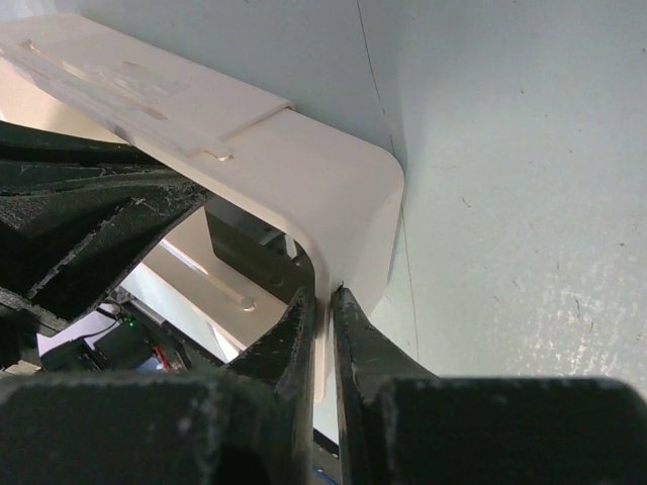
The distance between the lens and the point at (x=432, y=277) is 18.3 cm.
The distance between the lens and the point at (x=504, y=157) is 13.3 cm.
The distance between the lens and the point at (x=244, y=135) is 15.8 cm.
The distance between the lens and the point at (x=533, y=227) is 13.9 cm.
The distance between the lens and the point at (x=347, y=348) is 9.2 cm.
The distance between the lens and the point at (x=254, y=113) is 17.0 cm.
